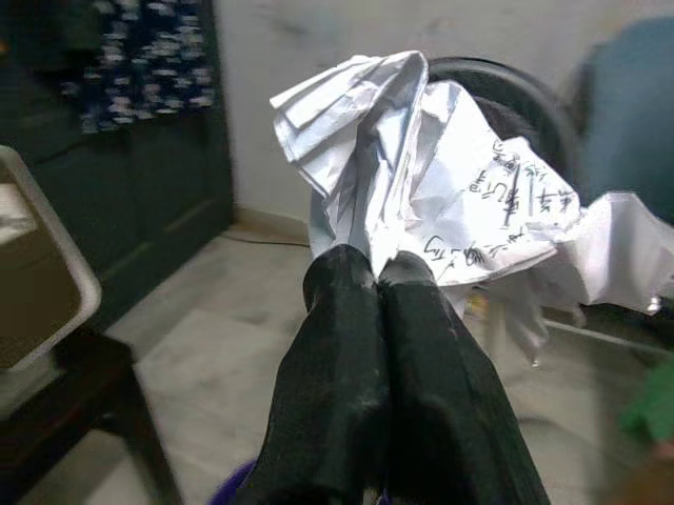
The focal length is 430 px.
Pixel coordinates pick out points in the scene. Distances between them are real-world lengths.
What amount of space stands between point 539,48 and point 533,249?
109.7 centimetres

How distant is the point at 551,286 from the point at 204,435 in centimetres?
90.3

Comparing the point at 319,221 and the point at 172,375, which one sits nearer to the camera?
the point at 319,221

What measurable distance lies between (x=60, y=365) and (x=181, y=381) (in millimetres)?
469

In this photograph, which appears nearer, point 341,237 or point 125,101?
point 341,237

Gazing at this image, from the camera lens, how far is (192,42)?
1047 millimetres

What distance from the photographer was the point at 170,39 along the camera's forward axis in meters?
1.014

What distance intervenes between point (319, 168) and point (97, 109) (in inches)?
38.81

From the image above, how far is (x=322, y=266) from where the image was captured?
0.084 m

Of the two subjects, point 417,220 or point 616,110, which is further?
point 616,110

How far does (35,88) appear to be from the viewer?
2.771ft

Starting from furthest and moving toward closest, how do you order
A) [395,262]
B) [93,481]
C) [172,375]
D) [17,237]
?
[172,375] → [93,481] → [17,237] → [395,262]

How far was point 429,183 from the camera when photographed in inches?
4.57

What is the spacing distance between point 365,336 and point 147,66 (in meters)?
1.117

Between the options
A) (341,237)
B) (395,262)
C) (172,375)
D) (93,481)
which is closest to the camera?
(395,262)

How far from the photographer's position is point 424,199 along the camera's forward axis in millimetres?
115

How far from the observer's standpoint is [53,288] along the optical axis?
445mm

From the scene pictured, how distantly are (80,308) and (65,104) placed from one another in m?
0.626

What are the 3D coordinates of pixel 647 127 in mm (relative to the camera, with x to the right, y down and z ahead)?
(657, -259, 901)

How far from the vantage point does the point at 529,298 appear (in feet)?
0.413

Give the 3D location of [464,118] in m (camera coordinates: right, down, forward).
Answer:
(0.037, -0.038, 0.123)

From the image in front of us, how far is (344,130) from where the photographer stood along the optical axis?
0.354 feet

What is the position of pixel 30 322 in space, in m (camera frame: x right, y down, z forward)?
(-0.304, 0.072, 0.425)
